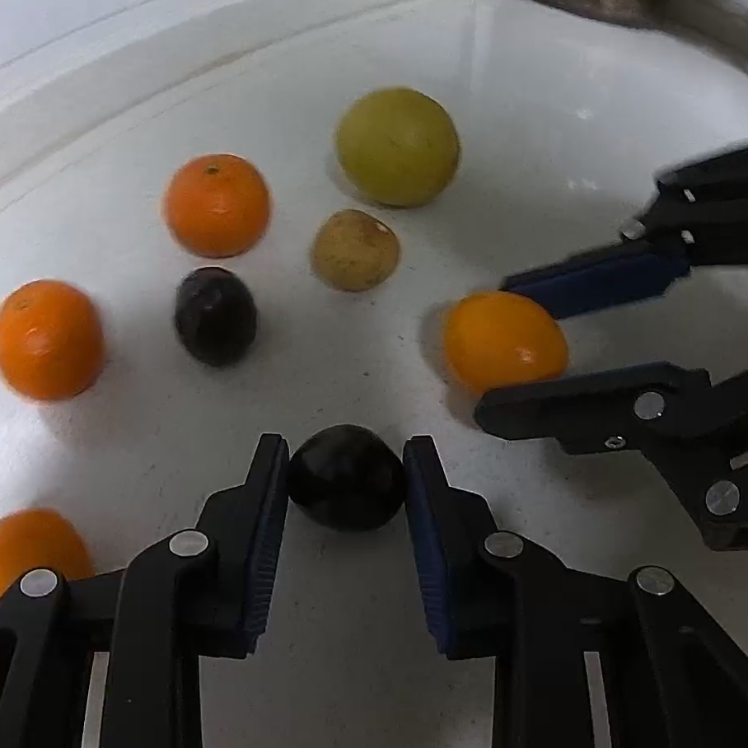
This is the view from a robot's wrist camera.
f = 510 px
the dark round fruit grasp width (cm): 2.8
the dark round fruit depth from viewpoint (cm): 10.8
